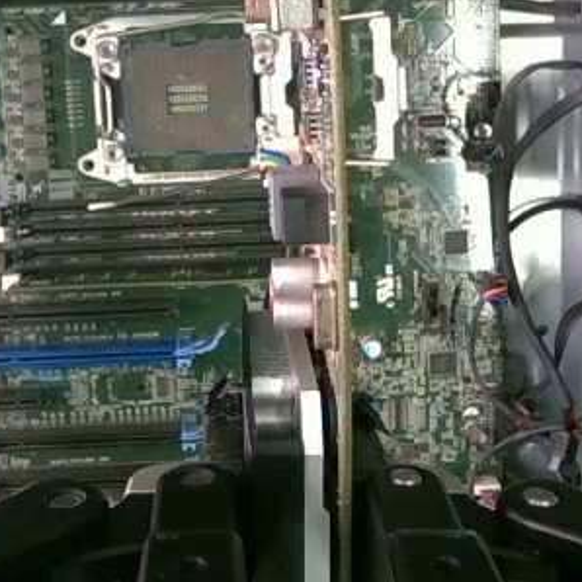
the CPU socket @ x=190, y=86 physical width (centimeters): 8.4
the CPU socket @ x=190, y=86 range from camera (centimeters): 34.4
